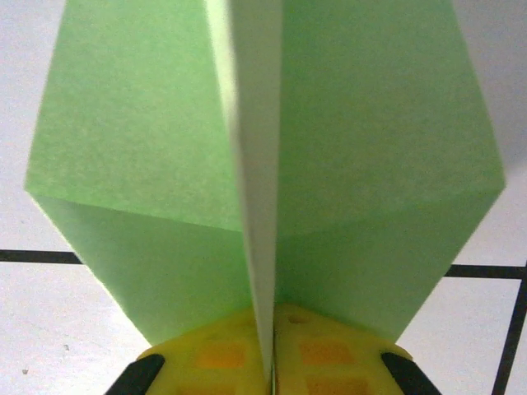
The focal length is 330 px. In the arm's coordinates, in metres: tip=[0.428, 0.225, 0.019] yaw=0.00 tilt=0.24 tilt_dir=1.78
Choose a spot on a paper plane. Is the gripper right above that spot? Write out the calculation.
Paper plane: pixel (370, 164)
Where the gripper would land: (271, 310)
Error right in the picture ~ 0.025 m
Error up in the picture ~ 0.045 m
Picture right, in the arm's axes = (cos(yaw), sin(yaw)) = (cos(0.00), sin(0.00)) = (1.000, 0.000)
Picture up, in the arm's axes = (-sin(yaw), cos(yaw)) = (0.000, 1.000)
Move = error right * picture right + error up * picture up = 0.025 * (1.000, 0.000) + 0.045 * (0.000, 1.000) = (0.025, 0.045) m
New position = tip + move = (0.428, 0.225) + (0.025, 0.045) = (0.453, 0.270) m
Length of the move = sqrt(0.025**2 + 0.045**2) = 0.051 m
Lined up (within 0.02 m)? 0.051 >= 0.02, so no
